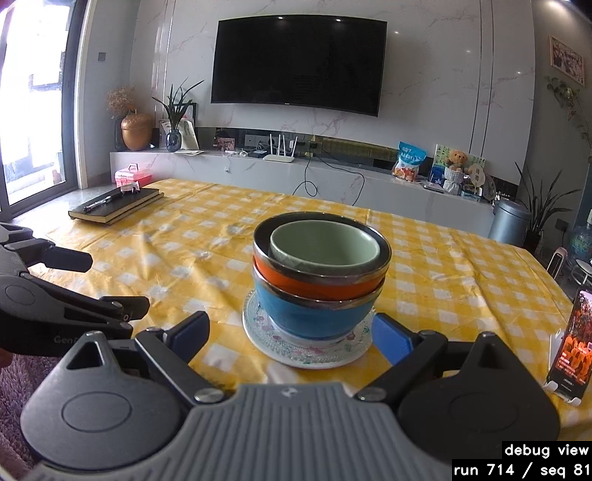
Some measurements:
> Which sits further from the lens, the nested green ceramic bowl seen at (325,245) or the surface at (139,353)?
nested green ceramic bowl seen at (325,245)
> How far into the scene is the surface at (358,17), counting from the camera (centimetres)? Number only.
129
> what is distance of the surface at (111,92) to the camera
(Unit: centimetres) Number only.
178
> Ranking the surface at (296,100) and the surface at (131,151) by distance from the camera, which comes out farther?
surface at (131,151)
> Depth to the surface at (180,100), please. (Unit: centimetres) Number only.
186
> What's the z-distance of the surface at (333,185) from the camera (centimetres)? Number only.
170
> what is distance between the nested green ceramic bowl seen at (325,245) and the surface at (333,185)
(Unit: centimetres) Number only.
149
